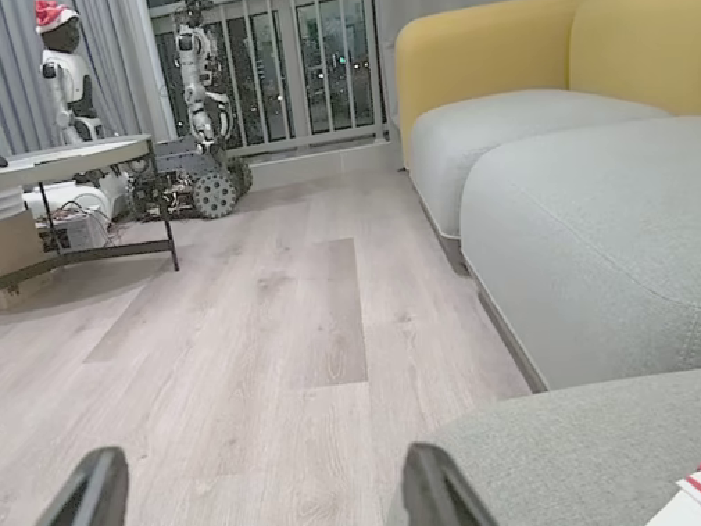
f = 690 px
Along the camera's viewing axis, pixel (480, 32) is 2.8 metres out.
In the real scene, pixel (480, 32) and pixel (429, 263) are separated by 1.1 metres, point to point.
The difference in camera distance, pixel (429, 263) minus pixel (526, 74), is -0.7 metres.
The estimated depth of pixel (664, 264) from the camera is 0.8 metres.
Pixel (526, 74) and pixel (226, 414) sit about 2.0 metres from each other.
